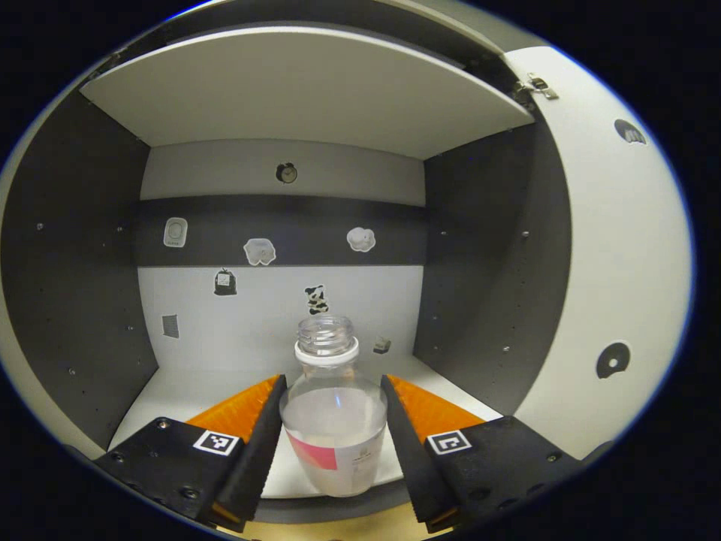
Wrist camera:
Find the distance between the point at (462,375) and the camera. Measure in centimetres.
30.4cm.
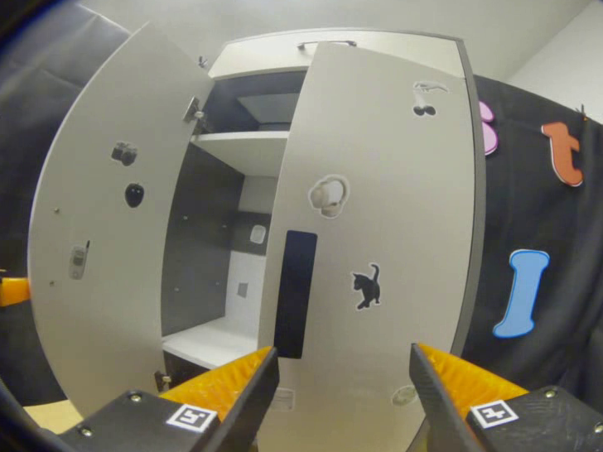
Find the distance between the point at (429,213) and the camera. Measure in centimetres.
29.7cm.
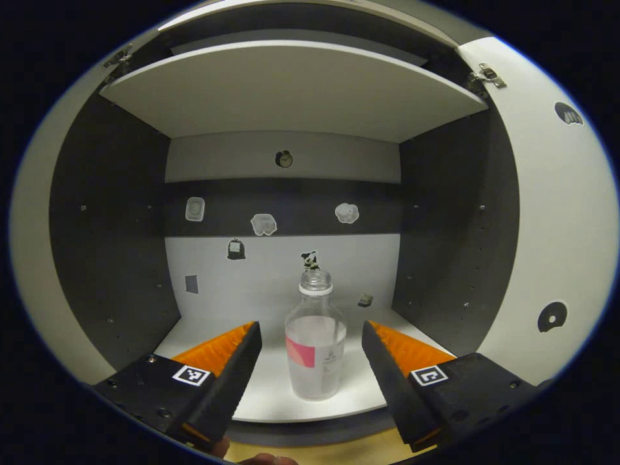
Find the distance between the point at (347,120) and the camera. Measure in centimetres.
29.1cm.
